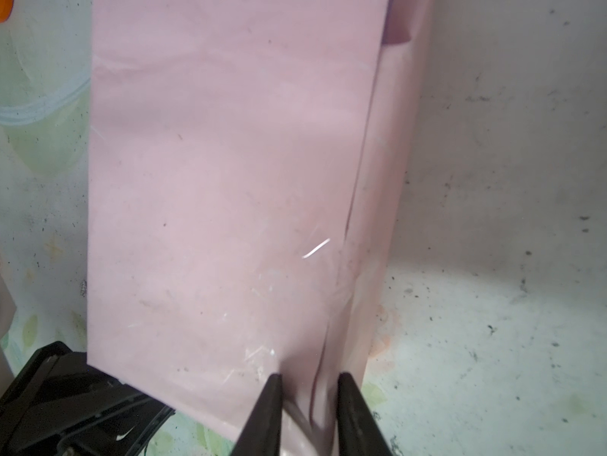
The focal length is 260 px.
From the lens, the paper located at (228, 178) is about 9.4 cm away.
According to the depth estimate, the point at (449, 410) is 14.0 cm from the camera.
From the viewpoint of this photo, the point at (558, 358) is 12.0 cm away.
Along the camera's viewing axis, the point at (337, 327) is 7.8 cm out.
